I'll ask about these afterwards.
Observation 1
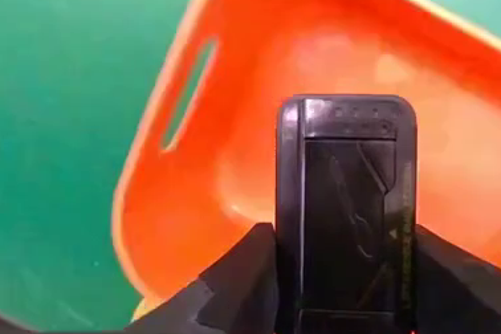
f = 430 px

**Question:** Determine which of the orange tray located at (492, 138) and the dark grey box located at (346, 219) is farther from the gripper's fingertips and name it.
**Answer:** The orange tray

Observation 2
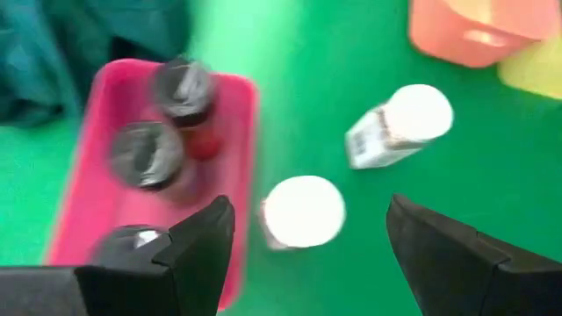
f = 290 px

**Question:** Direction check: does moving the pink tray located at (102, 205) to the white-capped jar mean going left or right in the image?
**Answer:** Right

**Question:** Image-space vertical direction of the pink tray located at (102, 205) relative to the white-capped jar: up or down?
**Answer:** Down

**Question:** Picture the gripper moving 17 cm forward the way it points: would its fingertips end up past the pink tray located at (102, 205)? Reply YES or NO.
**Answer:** YES

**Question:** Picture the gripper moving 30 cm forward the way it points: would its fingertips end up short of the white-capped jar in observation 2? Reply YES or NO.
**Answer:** NO

